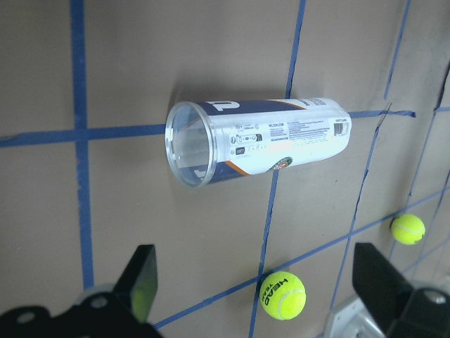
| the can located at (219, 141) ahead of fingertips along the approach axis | 11.5 cm |
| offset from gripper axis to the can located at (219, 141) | 2.3 cm to the left, then 3.7 cm up |
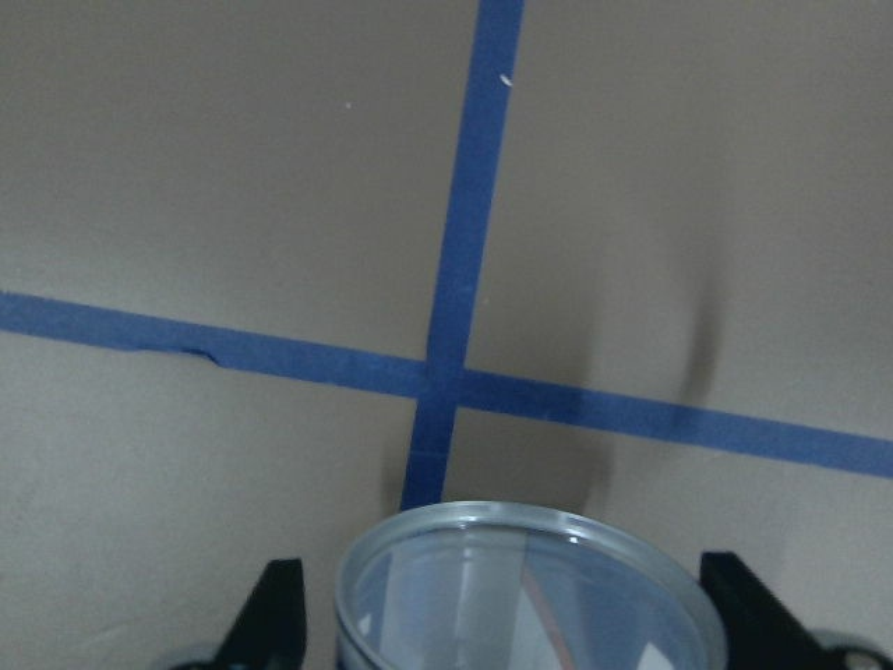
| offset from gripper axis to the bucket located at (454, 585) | 1.1 cm to the left, then 0.5 cm down |
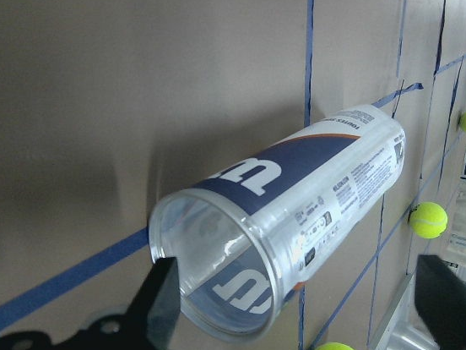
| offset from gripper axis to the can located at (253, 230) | 1.8 cm to the left, then 0.9 cm up |
